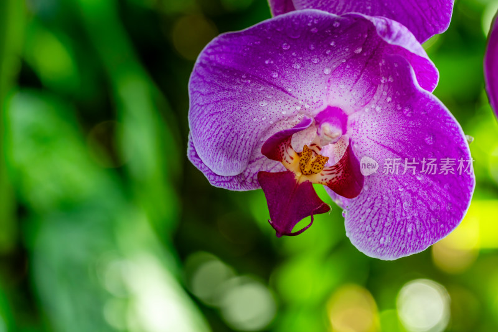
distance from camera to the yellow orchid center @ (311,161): 20.4 cm.
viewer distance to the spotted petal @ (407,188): 20.2 cm.
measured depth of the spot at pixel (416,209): 20.1 cm.
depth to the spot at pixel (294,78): 20.1 cm.
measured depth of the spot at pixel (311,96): 20.6 cm.
